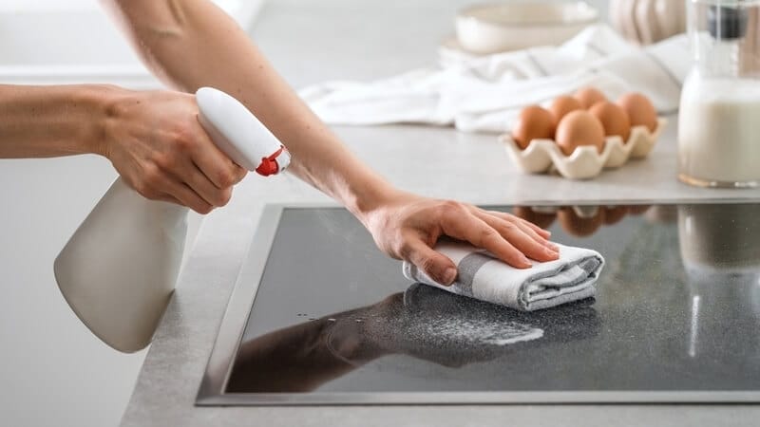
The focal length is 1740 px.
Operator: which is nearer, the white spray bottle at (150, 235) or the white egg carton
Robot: The white spray bottle.
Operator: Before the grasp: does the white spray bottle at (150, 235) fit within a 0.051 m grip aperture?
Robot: No.
